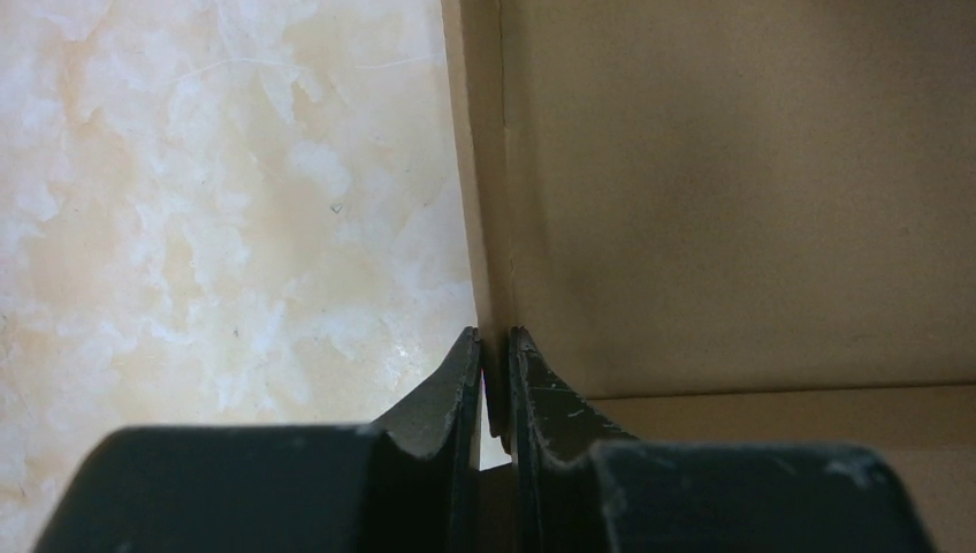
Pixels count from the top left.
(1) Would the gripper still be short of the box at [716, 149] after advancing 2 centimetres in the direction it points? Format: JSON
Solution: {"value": true}
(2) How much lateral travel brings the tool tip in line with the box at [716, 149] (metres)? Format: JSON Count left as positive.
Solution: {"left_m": -0.062}
